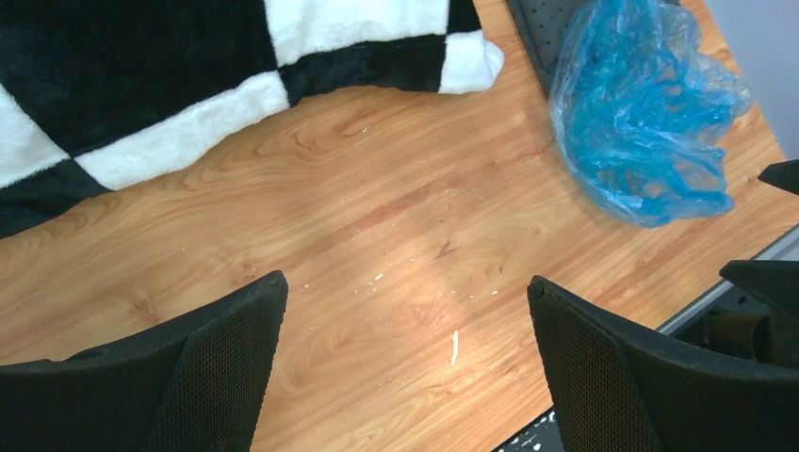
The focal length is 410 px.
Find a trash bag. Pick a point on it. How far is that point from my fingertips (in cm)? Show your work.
Where the fingertips would meet: at (404, 280), depth ≈ 14.9 cm
Trash bag: at (645, 113), depth ≈ 44.8 cm
Forward = object depth - fingertip depth = 44.8 - 14.9 = 29.9 cm
Right of the fingertips ≈ 26.7 cm
Down from the fingertips ≈ -14.8 cm
Total distance = √(forward² + right² + down²) = √(29.9² + 26.7² + (-14.8)²) = 42.7 cm
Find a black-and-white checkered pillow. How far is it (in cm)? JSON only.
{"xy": [141, 84], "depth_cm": 25.1}
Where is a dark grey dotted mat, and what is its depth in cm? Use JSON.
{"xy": [546, 24], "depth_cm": 45.7}
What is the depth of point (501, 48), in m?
0.473
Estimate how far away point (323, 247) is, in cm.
39.8
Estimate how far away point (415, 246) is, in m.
0.420
